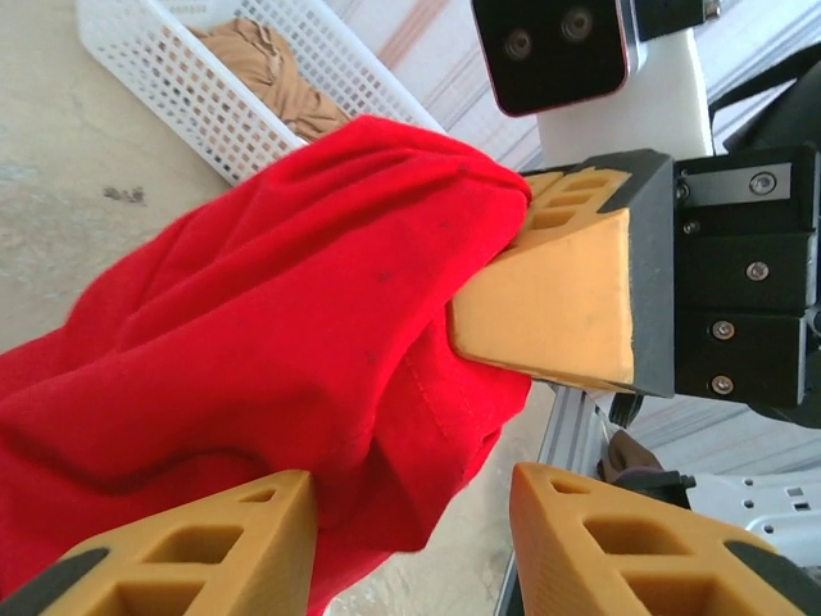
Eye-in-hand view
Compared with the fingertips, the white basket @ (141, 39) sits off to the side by 20.6 cm left.
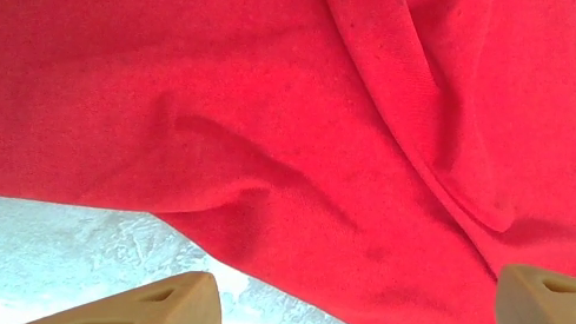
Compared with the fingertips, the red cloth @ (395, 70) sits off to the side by 1.9 cm right.
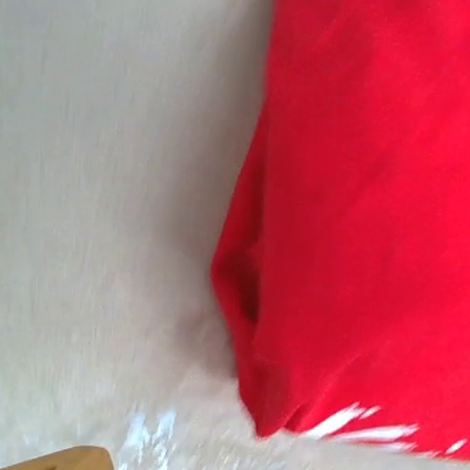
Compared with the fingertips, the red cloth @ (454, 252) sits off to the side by 4.2 cm right.
